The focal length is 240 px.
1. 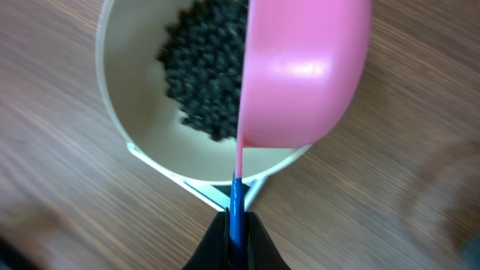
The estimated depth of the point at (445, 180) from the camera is 22.7 cm.
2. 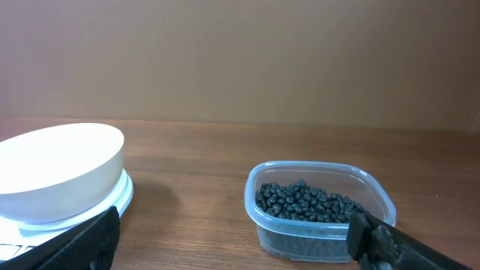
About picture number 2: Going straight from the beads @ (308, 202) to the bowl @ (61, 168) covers 35.5 cm.
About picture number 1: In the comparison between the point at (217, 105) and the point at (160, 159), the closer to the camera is the point at (160, 159).
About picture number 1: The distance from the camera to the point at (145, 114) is 20.1 cm.
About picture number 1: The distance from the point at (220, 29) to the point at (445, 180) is 24.7 cm.
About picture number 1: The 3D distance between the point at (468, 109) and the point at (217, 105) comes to 22.4 cm.
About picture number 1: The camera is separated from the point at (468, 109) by 21.5 cm.
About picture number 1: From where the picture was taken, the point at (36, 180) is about 34.3 cm away.
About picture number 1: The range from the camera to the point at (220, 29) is 19.6 cm.
